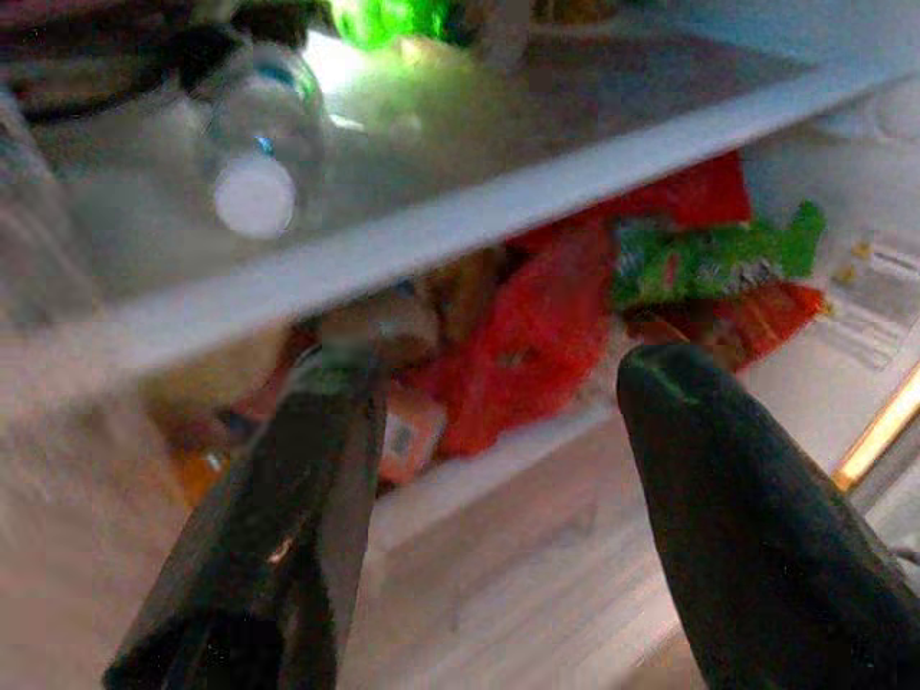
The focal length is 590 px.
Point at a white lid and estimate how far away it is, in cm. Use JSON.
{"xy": [253, 190], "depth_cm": 22.6}
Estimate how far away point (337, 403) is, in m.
0.077
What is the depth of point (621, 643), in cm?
58.8
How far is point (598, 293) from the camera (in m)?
0.399
